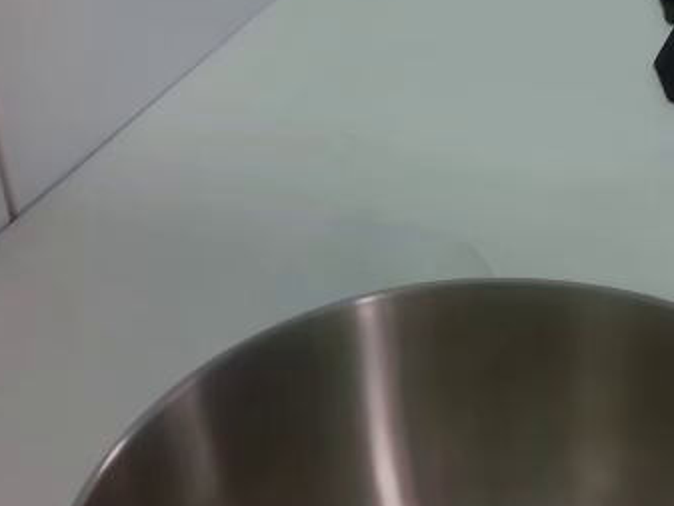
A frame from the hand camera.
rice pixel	Rice not found
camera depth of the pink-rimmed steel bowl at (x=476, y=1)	No pink-rimmed steel bowl visible
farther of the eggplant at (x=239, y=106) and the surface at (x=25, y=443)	No eggplant in view
farthest of the surface at (x=357, y=41) and the surface at (x=275, y=253)	The surface at (x=357, y=41)
